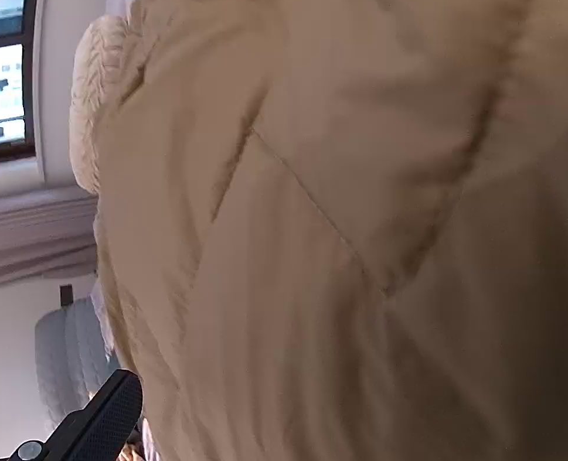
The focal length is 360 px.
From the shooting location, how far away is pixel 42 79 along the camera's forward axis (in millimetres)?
1325

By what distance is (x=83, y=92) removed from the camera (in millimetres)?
523

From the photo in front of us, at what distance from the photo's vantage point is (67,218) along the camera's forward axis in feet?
5.703

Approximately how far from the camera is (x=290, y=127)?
0.074 m

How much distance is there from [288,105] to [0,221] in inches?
81.92

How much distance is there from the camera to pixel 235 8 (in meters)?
0.090

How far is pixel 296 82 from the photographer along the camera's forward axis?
0.238 ft

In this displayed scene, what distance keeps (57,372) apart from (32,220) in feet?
2.730

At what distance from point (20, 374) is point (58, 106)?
55.28 inches

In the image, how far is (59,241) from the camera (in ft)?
6.126

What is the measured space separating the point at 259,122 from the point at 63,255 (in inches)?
91.55

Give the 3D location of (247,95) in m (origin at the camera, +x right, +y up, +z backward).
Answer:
(-0.009, 0.034, -0.087)

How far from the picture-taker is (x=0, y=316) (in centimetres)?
161.8

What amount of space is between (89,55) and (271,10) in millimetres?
610

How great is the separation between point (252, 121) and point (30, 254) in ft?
7.447

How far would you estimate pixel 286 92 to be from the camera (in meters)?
0.075

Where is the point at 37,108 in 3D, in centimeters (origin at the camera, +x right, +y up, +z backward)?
(-119.7, 63.6, -139.7)

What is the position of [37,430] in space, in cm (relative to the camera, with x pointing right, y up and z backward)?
(-125.1, -94.9, -127.7)
